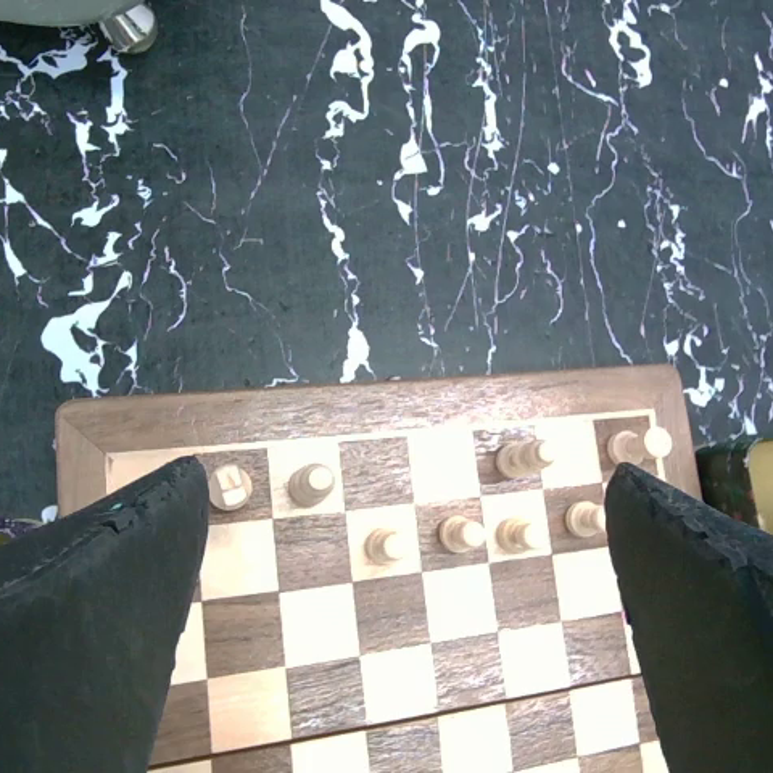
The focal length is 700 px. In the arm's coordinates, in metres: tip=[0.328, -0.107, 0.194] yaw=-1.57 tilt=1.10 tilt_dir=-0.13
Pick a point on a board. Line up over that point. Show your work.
Board: pixel (335, 643)
Going straight down, the gripper lands at: (321, 505)
Error right in the picture ≈ 0.008 m
Error up in the picture ≈ -0.056 m
Picture right, in the arm's axes = (cos(yaw), sin(yaw)) = (cos(-1.57), sin(-1.57)) = (0.001, -1.000)
Picture up, in the arm's axes = (-sin(yaw), cos(yaw)) = (1.000, 0.001)
Move = error right × picture right + error up × picture up = 0.008 × (0.001, -1.000) + (-0.056) × (1.000, 0.001) = (-0.056, -0.008) m
New position = tip + move = (0.328, -0.107) + (-0.056, -0.008) = (0.272, -0.115) m
Distance to move = √((-0.056)² + (-0.008)²) = 0.057 m
Lined up to begin with (within 0.02 m)? 0.057 ≥ 0.02, so no
